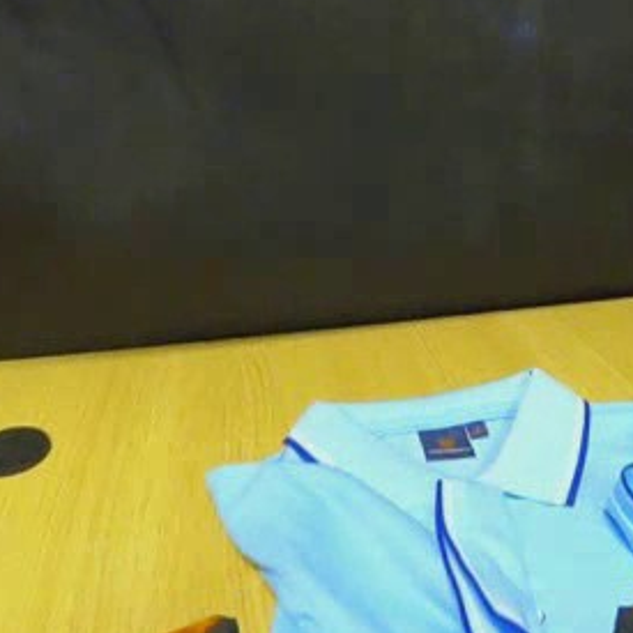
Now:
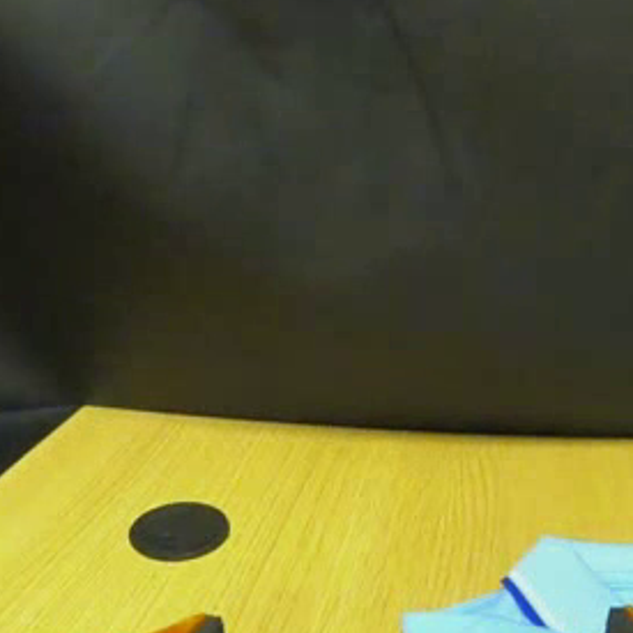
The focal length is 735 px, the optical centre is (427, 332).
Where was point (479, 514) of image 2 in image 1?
[259, 396]
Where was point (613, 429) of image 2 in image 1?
[363, 321]
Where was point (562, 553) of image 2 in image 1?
[331, 413]
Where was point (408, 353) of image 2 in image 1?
[177, 276]
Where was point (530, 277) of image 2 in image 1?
[271, 198]
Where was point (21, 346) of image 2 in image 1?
out of view
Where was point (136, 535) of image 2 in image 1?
out of view
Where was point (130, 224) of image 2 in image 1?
out of view
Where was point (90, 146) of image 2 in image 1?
out of view
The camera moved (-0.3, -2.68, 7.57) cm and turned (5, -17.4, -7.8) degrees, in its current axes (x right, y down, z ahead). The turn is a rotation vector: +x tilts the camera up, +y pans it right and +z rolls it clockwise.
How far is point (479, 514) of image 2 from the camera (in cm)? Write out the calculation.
In image 1: (259, 396)
Lens distortion: too large to triangulate
Depth ≈ 37.2 cm
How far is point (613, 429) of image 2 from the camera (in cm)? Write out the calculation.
In image 1: (363, 321)
Lens distortion: too large to triangulate
Depth ≈ 44.3 cm
